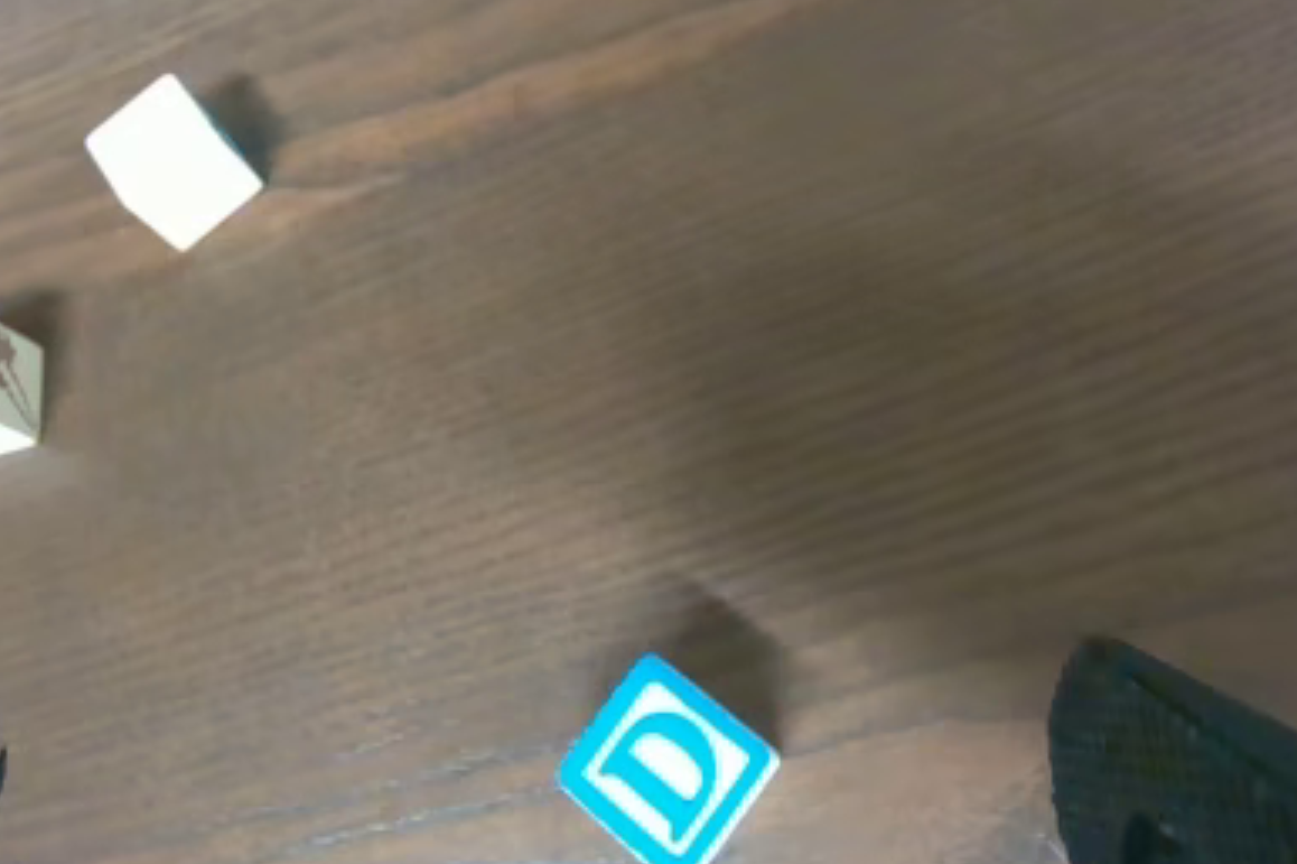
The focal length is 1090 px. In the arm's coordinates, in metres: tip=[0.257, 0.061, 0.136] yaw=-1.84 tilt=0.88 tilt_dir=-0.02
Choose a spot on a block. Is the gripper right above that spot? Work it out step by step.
Block: pixel (666, 771)
Where the gripper would land: (691, 776)
Offset right in the image ≈ -0.004 m
Offset up in the image ≈ 0.001 m
Image right, in the arm's axes = (cos(yaw), sin(yaw)) = (cos(-1.84), sin(-1.84)) = (-0.266, -0.964)
Image up, in the arm's axes = (-sin(yaw), cos(yaw)) = (0.964, -0.266)
Move = offset right × image right + offset up × image up = -0.004 × (-0.266, -0.964) + 0.001 × (0.964, -0.266) = (0.002, 0.004) m
Goal = tip + move = (0.257, 0.061) + (0.002, 0.004) = (0.259, 0.065) m
Distance to move = √(0.002² + 0.004²) = 0.004 m
Lined up (within 0.02 m)? 0.004 < 0.02, so yes
